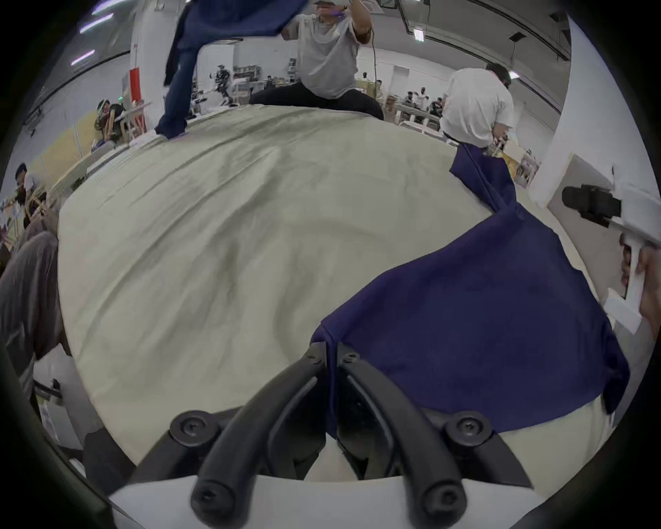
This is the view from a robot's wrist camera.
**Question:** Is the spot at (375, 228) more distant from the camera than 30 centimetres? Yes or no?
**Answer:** no

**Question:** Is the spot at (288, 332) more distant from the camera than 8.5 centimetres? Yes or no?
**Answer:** yes

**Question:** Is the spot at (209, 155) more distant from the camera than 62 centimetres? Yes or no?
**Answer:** no

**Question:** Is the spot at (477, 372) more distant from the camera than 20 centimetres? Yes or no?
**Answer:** no

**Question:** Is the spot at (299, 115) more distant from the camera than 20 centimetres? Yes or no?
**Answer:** yes

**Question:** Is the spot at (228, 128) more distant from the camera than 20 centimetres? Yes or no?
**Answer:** yes

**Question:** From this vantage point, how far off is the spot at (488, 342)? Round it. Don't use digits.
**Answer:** twelve centimetres

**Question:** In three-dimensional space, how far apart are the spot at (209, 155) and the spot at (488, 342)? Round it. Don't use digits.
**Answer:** forty-seven centimetres

